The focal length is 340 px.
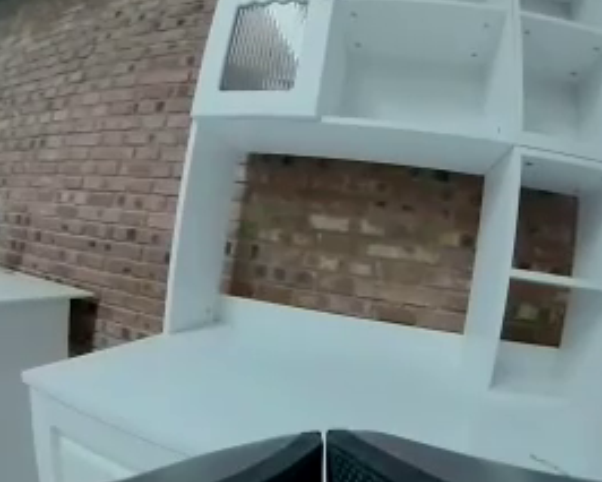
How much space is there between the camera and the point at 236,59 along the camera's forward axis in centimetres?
74.3

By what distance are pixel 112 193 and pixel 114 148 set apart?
0.174 m

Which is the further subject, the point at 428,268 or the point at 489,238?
the point at 428,268

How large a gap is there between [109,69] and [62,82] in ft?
0.956

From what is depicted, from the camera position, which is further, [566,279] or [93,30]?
[93,30]

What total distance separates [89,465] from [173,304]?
40.8 centimetres

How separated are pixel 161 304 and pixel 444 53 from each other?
1.145m

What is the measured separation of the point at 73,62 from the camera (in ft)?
4.248

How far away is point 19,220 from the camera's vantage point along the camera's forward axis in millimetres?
1298

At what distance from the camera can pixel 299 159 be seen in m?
1.017

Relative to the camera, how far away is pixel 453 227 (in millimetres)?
904

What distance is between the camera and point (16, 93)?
1.383 metres

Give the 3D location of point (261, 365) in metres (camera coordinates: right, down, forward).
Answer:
(-0.078, 0.241, 0.634)

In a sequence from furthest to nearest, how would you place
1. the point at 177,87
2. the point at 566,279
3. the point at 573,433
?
the point at 177,87 → the point at 566,279 → the point at 573,433

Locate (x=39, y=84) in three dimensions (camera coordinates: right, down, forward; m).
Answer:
(-1.226, -0.755, 1.341)

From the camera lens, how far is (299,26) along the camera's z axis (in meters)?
0.711

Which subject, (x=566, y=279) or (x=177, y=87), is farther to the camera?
(x=177, y=87)

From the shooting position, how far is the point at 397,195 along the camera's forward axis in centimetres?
94.6

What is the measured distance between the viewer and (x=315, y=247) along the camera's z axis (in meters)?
0.987

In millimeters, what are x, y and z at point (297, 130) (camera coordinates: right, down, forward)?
(-9, -253, 765)

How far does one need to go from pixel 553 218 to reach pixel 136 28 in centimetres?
163.8

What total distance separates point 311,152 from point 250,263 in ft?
1.226

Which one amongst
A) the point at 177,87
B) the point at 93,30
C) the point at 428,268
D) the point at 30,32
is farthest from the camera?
the point at 30,32
